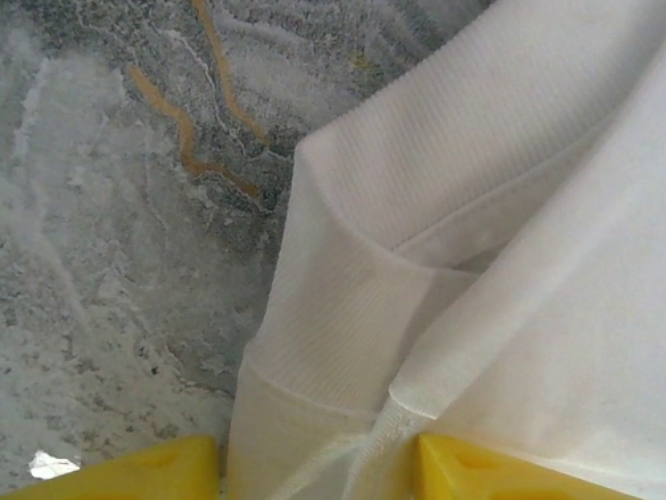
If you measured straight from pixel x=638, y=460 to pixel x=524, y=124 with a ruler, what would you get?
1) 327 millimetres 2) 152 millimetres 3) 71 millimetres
3
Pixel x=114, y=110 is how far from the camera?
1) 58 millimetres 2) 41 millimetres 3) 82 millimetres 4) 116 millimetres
3
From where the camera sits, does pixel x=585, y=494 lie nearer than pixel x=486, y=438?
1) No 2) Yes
2
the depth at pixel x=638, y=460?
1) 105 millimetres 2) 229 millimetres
1
